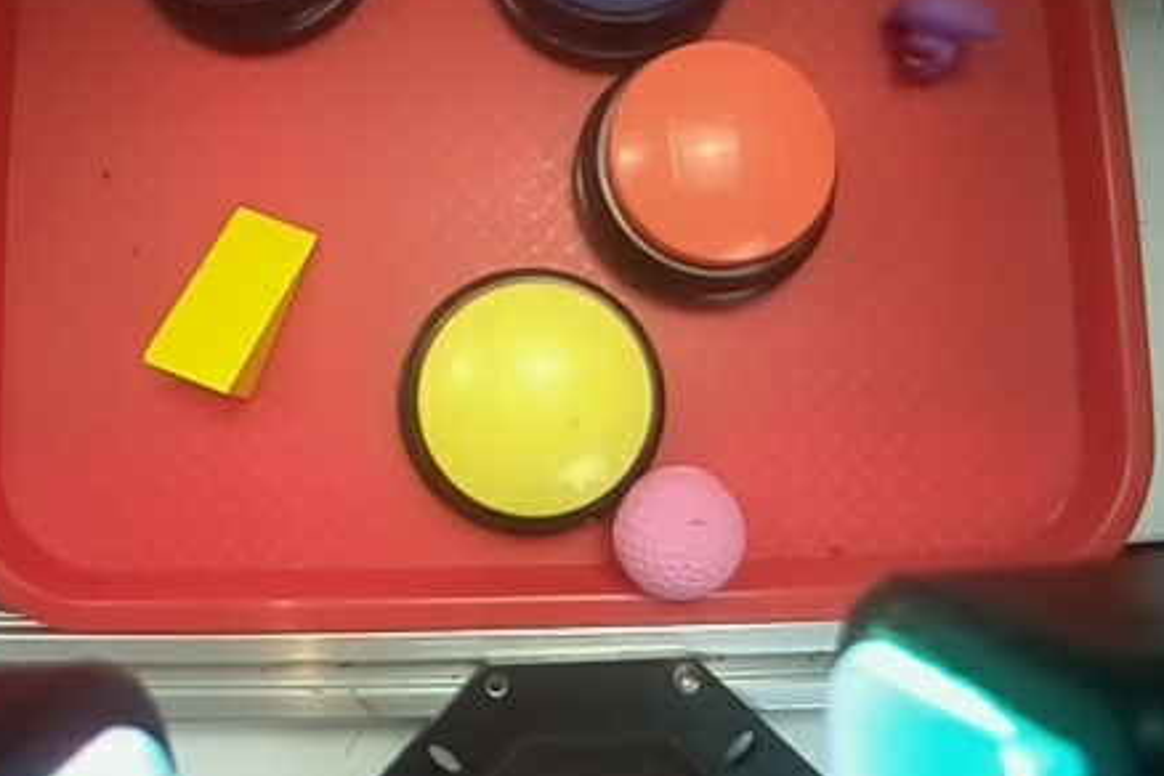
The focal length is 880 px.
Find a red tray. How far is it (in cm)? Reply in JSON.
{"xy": [987, 418], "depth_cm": 29.7}
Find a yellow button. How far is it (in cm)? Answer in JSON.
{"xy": [532, 397], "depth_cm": 26.4}
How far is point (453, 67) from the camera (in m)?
0.304
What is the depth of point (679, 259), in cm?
27.4
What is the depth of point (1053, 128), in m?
0.306
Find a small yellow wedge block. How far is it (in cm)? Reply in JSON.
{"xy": [235, 301], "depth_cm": 28.2}
